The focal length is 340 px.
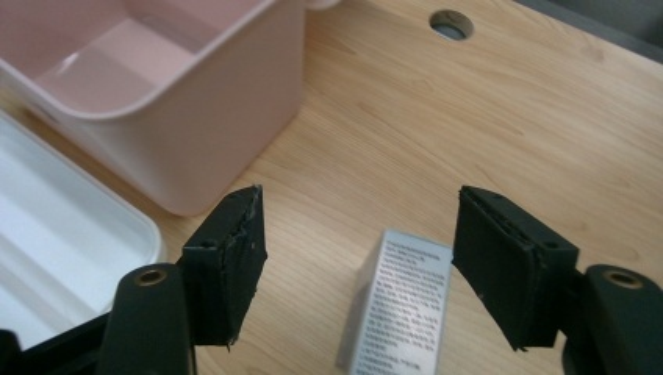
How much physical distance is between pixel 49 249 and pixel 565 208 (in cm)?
39.4

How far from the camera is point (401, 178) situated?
0.919ft

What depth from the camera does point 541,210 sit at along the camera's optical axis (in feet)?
0.907

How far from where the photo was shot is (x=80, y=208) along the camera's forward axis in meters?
0.249

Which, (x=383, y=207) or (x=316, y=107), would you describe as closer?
(x=383, y=207)

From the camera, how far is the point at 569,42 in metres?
0.370

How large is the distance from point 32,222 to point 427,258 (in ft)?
0.897

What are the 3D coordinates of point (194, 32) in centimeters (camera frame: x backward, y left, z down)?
(-32.7, 13.1, -15.2)

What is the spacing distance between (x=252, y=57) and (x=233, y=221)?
0.459 ft

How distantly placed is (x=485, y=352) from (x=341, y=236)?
0.409ft

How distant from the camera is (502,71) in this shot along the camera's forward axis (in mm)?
343

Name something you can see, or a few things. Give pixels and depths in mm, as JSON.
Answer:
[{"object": "small grey-and-white carton", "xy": [399, 308], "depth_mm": 150}]

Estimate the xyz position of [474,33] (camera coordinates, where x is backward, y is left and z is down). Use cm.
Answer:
(-36.4, -15.6, -16.8)

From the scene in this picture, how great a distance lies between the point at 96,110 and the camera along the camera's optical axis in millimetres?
286

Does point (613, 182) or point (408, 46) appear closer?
point (613, 182)

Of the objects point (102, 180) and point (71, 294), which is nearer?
point (71, 294)

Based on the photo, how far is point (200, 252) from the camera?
6.7 centimetres

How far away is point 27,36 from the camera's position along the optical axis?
0.900ft
